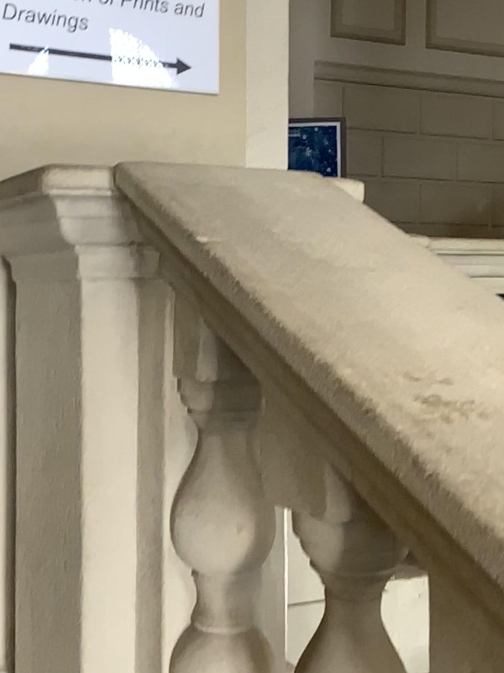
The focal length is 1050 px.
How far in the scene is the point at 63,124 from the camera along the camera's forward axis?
170 centimetres

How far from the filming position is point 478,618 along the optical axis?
30.7 inches

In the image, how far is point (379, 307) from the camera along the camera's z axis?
97 centimetres

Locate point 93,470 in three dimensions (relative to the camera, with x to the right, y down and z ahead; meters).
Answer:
(-0.21, 0.18, 1.38)

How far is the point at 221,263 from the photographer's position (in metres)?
1.01

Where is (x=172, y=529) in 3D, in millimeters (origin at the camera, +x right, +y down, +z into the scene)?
(-97, 233, 1284)

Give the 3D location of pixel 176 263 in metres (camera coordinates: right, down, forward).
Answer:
(-0.08, -0.08, 1.09)

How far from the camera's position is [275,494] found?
1075 mm

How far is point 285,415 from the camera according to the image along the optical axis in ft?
3.40

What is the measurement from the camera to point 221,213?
3.67 feet

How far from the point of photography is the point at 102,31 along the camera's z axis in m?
1.74

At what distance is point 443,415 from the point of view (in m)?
0.80
